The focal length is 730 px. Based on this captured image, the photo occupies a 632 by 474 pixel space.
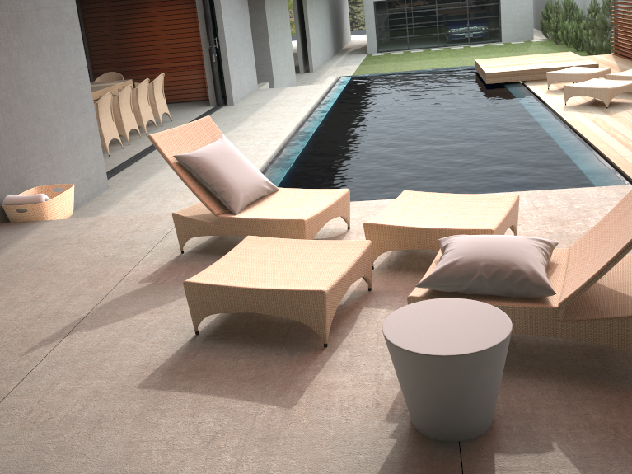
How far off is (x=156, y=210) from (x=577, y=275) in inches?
195

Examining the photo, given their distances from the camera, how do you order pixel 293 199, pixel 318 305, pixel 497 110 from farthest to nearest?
pixel 497 110 > pixel 293 199 > pixel 318 305

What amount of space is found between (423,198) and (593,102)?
6.98 meters

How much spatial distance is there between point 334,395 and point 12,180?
14.8 feet

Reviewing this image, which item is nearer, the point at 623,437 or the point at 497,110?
the point at 623,437

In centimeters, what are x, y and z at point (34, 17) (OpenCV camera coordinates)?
(-269, -210, 690)

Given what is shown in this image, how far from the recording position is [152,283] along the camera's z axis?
453 cm

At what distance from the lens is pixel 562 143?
8289mm

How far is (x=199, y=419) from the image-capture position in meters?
3.02

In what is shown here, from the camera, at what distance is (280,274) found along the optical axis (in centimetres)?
370

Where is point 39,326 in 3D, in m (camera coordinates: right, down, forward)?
(-1.53, 0.49, 4.10)

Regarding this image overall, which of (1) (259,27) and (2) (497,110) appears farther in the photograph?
(1) (259,27)

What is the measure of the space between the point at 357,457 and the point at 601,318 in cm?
113

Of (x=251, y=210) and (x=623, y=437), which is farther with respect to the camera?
(x=251, y=210)

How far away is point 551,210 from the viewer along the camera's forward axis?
5078mm

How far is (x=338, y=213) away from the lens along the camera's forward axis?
4917 mm

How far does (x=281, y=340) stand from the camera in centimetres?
361

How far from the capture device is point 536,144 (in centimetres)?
838

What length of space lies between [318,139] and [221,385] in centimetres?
700

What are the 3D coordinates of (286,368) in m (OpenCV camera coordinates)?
(-0.13, 0.59, 3.35)

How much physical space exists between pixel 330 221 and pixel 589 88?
641 cm

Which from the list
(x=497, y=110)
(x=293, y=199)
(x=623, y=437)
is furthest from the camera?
(x=497, y=110)

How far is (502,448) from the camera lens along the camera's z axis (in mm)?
2628
